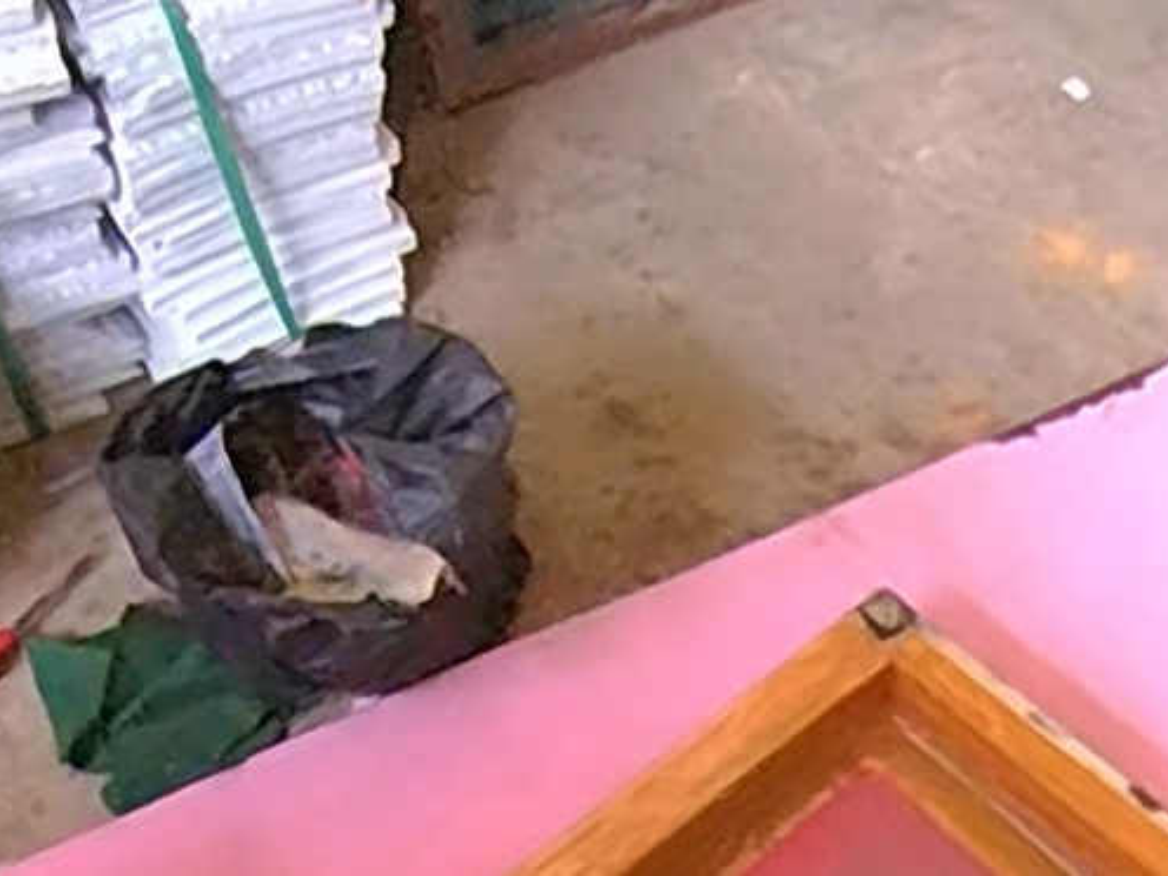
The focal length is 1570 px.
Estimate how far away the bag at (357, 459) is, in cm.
73.9
